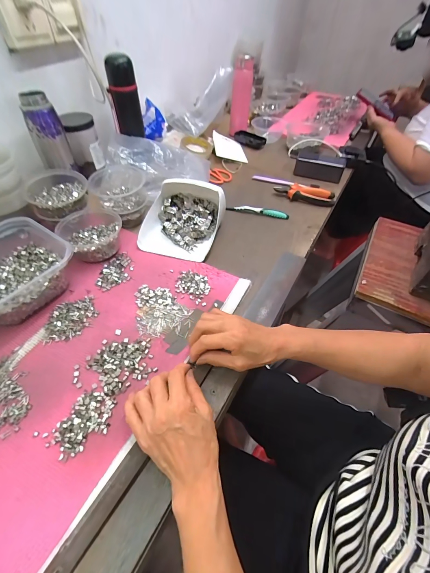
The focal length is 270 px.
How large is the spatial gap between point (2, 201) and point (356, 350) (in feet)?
2.157

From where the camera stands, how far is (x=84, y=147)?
681mm

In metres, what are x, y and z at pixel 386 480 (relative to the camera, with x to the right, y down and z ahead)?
(0.173, 0.196, 0.268)

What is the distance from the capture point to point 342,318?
621mm

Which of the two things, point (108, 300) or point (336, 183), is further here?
point (336, 183)

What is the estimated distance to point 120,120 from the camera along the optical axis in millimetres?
671

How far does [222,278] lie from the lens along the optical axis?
0.494 m

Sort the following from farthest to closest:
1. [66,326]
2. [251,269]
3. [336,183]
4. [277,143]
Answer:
[277,143], [336,183], [251,269], [66,326]

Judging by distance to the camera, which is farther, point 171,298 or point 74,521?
point 171,298

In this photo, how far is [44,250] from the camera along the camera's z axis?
1.580 ft

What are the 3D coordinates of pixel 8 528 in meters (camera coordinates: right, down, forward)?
(-0.210, 0.246, 0.272)

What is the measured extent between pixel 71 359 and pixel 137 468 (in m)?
0.179

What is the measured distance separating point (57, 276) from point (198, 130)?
0.647 metres

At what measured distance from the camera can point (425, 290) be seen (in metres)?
0.514

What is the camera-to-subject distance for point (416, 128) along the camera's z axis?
2.922 ft

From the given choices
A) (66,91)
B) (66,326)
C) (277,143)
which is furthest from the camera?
(277,143)

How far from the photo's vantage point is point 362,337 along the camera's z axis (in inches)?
15.17

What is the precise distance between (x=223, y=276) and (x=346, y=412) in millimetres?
341

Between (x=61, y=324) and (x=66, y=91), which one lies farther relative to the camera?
(x=66, y=91)

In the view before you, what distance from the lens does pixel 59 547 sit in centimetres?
26.0

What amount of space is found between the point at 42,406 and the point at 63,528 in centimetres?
13.6

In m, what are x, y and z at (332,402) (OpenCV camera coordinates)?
(0.224, 0.222, 0.509)

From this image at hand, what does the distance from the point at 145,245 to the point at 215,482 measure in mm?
417
